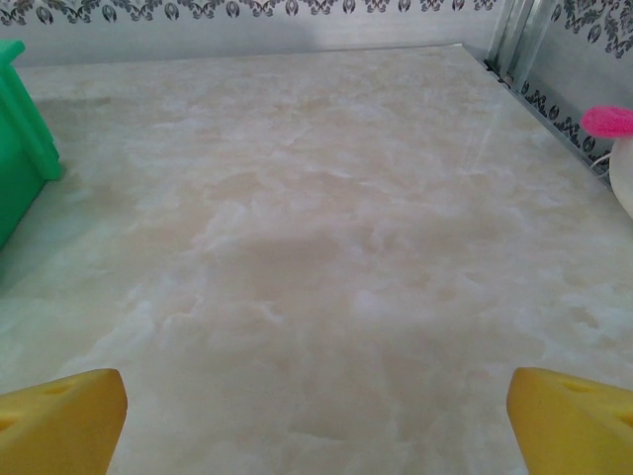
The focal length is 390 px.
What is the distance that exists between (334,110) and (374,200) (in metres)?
0.120

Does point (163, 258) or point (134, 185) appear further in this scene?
point (134, 185)

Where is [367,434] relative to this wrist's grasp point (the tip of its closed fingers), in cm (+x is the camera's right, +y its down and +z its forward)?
(2.0, 4.3, 6.4)

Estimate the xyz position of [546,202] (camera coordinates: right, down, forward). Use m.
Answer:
(0.153, -0.026, 0.257)

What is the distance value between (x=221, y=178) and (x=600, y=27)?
1.187ft

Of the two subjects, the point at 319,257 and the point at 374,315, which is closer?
the point at 374,315

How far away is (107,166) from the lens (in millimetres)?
277

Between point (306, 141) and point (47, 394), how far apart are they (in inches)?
10.00

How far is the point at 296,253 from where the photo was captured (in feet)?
0.732

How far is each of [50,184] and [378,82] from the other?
288 millimetres

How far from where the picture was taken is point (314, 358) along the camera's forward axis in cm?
18.0

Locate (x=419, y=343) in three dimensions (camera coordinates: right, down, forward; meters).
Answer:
(0.049, 0.049, 0.185)

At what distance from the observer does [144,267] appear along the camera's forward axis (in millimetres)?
215

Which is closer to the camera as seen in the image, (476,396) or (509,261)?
(476,396)

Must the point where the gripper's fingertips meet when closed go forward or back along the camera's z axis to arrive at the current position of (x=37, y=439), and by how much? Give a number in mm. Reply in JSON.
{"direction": "back", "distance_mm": 28}

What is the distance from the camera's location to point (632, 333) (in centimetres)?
19.0

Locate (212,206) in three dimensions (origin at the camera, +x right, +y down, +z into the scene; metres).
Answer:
(-0.067, -0.023, 0.249)

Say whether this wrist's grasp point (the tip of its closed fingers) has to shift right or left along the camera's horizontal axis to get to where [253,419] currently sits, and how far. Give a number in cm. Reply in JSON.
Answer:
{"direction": "left", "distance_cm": 2.7}

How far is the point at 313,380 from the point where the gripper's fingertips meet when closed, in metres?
0.084

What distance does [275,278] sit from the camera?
21.1 cm

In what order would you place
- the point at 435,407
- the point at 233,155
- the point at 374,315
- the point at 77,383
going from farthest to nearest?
the point at 233,155, the point at 374,315, the point at 435,407, the point at 77,383

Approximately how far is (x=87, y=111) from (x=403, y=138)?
26.6cm

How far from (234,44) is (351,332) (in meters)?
0.356

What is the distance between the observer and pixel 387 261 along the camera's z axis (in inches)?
8.66

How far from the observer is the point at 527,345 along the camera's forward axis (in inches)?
7.30

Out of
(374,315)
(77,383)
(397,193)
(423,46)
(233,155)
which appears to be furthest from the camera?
(423,46)

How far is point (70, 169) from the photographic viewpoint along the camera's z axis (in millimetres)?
273
